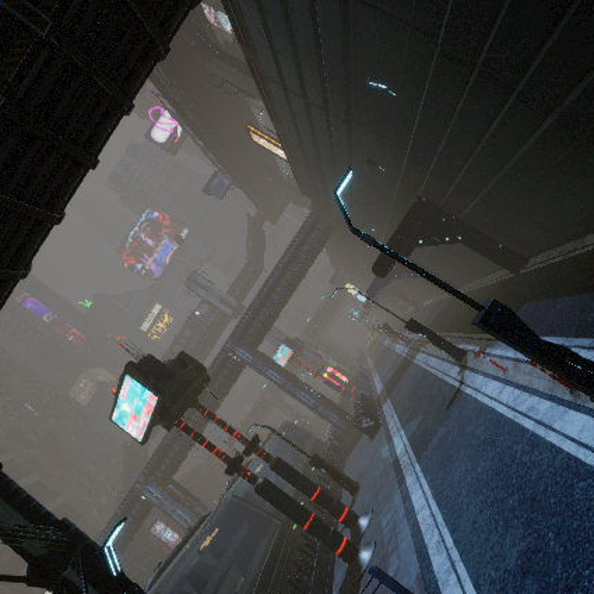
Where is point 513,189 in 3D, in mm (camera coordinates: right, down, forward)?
(6313, -3138, 13257)

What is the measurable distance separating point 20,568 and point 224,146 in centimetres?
6791

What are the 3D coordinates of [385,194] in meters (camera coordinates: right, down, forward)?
(4.21, -4.90, 21.70)

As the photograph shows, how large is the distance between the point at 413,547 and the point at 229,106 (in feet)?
118

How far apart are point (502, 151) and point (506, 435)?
23.3 feet

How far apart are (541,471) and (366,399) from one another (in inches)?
922

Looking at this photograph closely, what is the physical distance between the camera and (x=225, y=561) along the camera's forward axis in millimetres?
15580

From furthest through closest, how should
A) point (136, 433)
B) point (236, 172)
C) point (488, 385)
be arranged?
point (236, 172) → point (136, 433) → point (488, 385)

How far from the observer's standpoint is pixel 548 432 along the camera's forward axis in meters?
8.54

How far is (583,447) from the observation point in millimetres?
7291

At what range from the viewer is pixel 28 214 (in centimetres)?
800

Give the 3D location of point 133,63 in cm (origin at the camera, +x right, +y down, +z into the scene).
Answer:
(-314, -446, 850)

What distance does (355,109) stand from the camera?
1513 cm

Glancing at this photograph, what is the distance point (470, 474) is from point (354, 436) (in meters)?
22.3

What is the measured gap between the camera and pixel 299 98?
54.1 feet

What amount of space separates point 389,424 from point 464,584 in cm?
1537

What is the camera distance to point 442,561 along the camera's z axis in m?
9.22

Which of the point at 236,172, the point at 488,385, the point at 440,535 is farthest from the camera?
the point at 236,172

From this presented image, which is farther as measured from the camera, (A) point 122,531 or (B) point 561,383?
(A) point 122,531

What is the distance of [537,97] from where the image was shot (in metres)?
9.19

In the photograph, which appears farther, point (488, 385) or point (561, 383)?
point (488, 385)

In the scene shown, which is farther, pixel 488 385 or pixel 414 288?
pixel 414 288

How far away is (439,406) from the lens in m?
16.6
